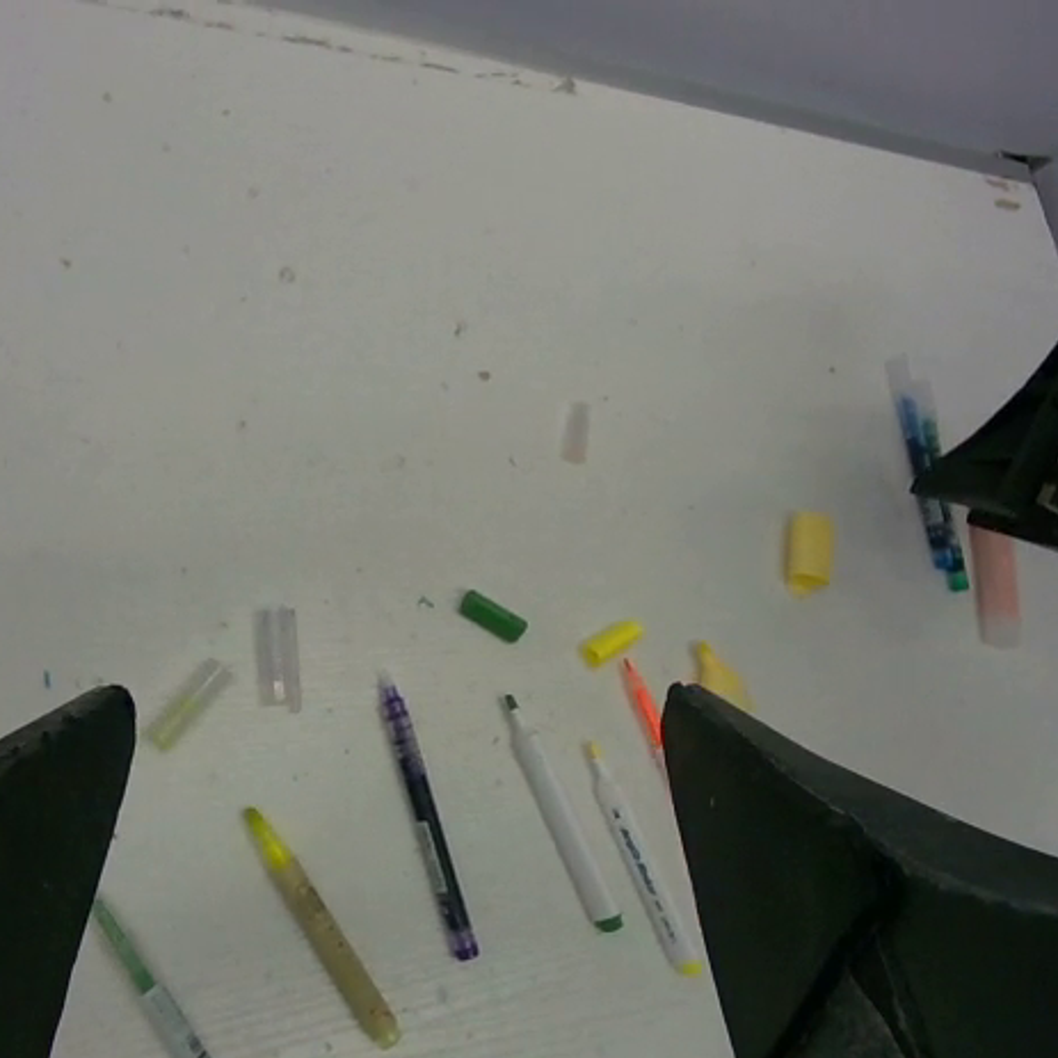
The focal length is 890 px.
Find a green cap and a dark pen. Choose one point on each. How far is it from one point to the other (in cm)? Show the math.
Green cap: pixel (490, 618), depth ≈ 40.9 cm
Dark pen: pixel (428, 819), depth ≈ 37.0 cm
Gap across the image ≈ 8.5 cm
Depth gap = 40.9 - 37.0 = 3.9 cm
Straight-line distance = √(gap across the image² + depth gap²) = √(8.5² + 3.9²) = 9.4 cm
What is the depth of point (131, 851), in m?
0.33
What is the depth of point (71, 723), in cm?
12.2
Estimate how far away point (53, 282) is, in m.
0.38
